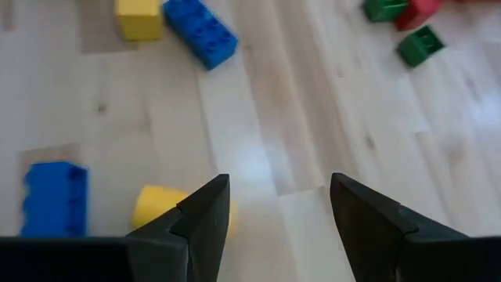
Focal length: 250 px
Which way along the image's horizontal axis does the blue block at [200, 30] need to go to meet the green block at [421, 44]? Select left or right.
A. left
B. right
B. right
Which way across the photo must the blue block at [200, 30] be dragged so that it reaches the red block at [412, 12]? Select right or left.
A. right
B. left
A. right
